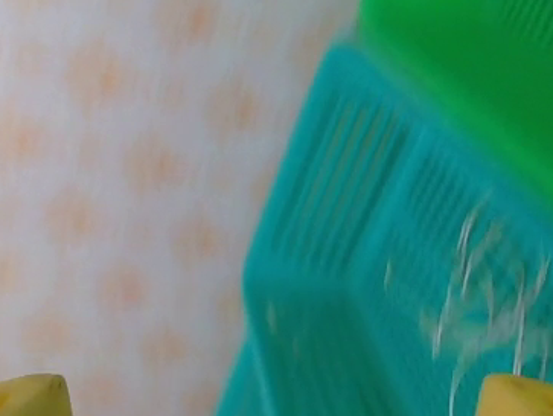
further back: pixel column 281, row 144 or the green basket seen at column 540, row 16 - Pixel column 281, row 144
